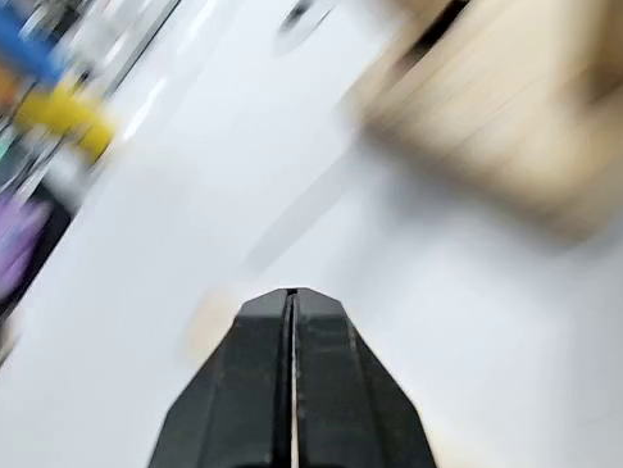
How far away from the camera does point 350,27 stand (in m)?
0.287

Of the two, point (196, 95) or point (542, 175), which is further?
point (196, 95)

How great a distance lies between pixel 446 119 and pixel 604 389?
0.356 feet

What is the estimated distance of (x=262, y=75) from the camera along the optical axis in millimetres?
341

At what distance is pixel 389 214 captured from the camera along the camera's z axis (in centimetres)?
18.6

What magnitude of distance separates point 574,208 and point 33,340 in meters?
0.468

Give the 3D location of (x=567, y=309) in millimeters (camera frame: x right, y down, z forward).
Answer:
(82, 25, 129)

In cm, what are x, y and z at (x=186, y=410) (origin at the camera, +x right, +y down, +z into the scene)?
(-2.0, 2.8, 5.8)

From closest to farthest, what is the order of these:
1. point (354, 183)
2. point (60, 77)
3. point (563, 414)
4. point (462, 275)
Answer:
point (563, 414)
point (462, 275)
point (354, 183)
point (60, 77)

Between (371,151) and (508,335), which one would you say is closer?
(508,335)

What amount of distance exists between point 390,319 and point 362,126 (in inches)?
3.87

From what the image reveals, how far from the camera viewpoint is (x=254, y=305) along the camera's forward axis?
8.3 centimetres

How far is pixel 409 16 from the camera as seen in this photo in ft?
0.647

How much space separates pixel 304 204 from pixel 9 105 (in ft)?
1.428

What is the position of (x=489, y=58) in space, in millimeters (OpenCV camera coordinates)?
(70, -69, 168)

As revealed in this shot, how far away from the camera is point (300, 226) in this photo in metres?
0.219

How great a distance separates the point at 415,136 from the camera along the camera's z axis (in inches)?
6.75

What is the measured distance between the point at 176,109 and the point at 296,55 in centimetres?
17.8

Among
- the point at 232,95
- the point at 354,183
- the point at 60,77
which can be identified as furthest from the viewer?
the point at 60,77

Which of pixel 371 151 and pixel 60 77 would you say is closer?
pixel 371 151

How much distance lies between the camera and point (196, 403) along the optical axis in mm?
59

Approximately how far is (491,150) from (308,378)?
0.389 ft

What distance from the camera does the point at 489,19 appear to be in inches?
7.02
